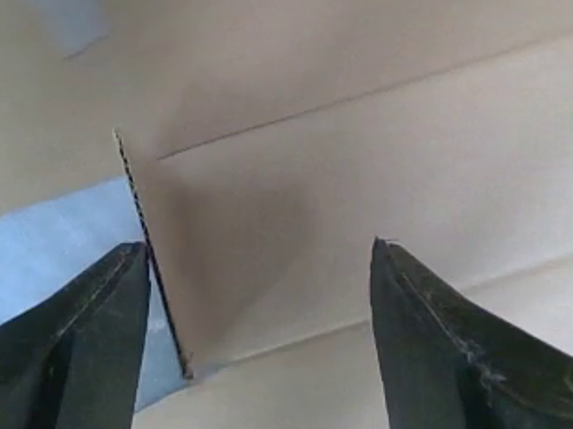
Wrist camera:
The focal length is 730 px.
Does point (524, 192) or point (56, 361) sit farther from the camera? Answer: Point (524, 192)
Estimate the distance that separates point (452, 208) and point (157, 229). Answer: 8.3 cm
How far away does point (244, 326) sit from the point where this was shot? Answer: 20.1 cm
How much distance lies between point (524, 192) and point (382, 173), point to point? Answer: 4.0 cm
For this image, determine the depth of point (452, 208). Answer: 20.4 cm
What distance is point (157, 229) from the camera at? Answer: 20.2 cm
